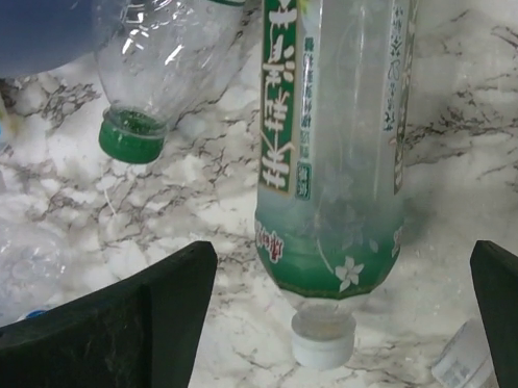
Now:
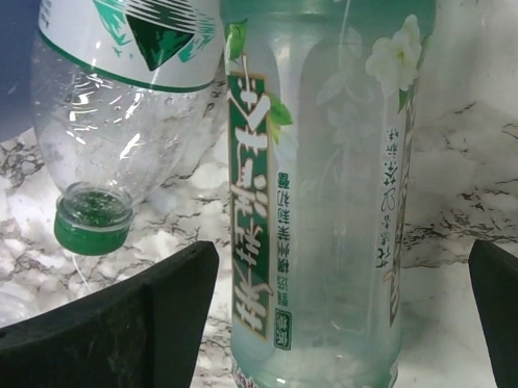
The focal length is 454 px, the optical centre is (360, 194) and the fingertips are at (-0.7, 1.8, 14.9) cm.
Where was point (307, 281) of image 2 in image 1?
[325, 136]
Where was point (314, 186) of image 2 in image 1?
[333, 51]
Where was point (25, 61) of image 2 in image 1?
out of view
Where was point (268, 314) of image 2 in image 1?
[291, 170]
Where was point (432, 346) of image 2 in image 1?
[430, 239]
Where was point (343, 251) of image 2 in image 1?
[356, 110]
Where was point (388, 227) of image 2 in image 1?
[393, 94]
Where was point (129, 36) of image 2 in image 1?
out of view
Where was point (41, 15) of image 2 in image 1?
out of view
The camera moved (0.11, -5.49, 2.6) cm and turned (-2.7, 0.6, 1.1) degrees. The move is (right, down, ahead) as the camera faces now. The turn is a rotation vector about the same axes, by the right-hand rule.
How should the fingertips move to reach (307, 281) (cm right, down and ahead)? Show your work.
Same point in image 1: (325, 136)
Lens distortion: small
Corrected for the turn = (325, 136) rotated by (2.7, -0.6, -1.1) degrees = (319, 115)
Parallax in y = 115 - 281 = -166 px
Pixels from centre = 115 - 194 = -79 px
Depth = (focal length * move down - pixels from centre * move ahead) / parallax = (454 * (-5.49) - (-79) * 2.6) / (-166) = (-2492.46 - (-205.4)) / (-166) = -2287.06 / (-166) = 13.8 cm
Right of the camera = (x - centre x) * depth / focal length = (307 - 360) * 13.8 / 454 = -1.6 cm
Down from the camera = (y - centre y) * depth / focal length = (281 - 194) * 13.8 / 454 = 2.6 cm
From the fingertips = (right, down, depth) - fingertips = (-1.6, 2.6, 13.8) - (-0.7, 1.8, 14.9) = (-0.9, 0.8, -1.1) cm
Between the fingers? yes
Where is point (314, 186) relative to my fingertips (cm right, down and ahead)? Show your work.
Same point in image 1: (333, 51)
Lens distortion: small
Corrected for the turn = (333, 51) rotated by (2.7, -0.6, -1.1) degrees = (325, 28)
Parallax in y = 28 - 186 = -158 px
Pixels from centre = 28 - 194 = -166 px
Depth = (focal length * move down - pixels from centre * move ahead) / parallax = (454 * (-5.49) - (-166) * 2.6) / (-158) = (-2492.46 - (-431.6)) / (-158) = -2060.86 / (-158) = 13.0 cm
Right of the camera = (x - centre x) * depth / focal length = (314 - 360) * 13.0 / 454 = -1.3 cm
Down from the camera = (y - centre y) * depth / focal length = (186 - 194) * 13.0 / 454 = -0.2 cm
From the fingertips = (right, down, depth) - fingertips = (-1.3, -0.2, 13.0) - (-0.7, 1.8, 14.9) = (-0.6, -2.0, -1.9) cm
Between the fingers? no
